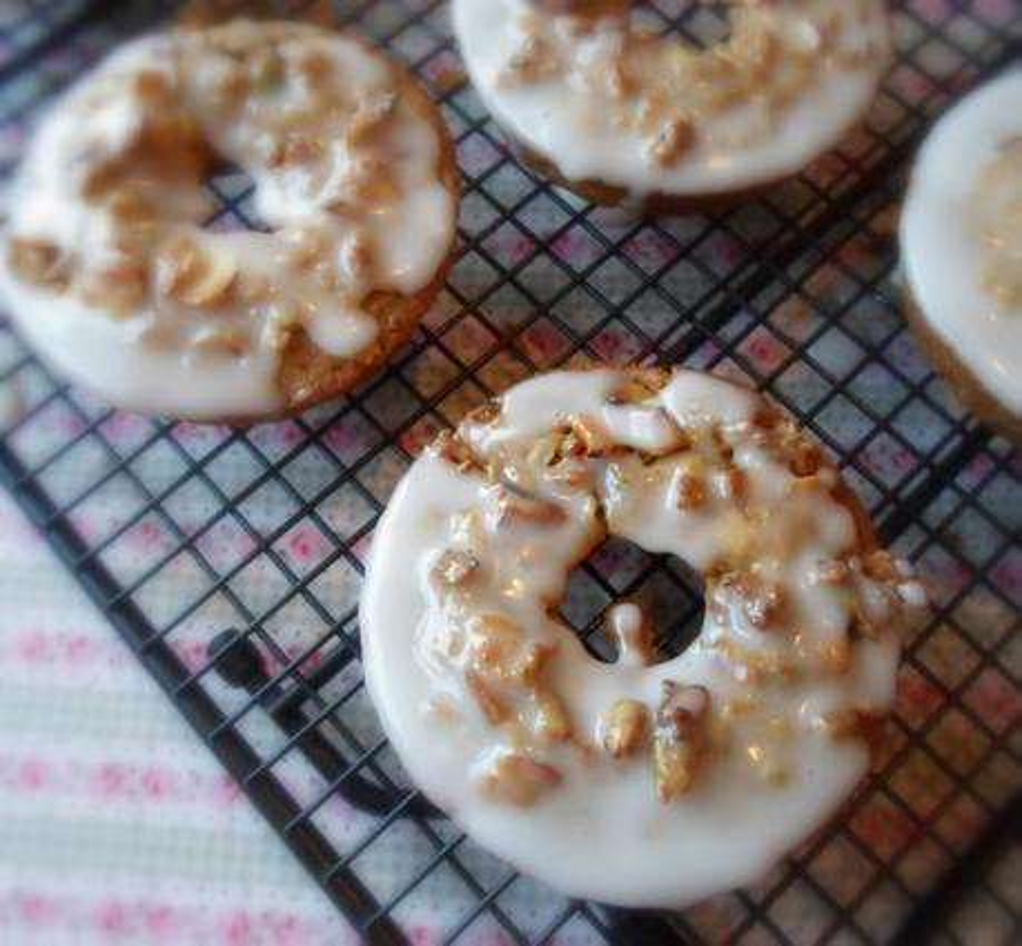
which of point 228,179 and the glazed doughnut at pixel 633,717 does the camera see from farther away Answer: Point 228,179
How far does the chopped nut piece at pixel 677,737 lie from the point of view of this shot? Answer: 31.0 cm
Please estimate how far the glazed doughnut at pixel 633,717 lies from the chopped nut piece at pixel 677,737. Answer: 0.7 cm
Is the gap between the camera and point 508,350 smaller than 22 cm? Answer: No
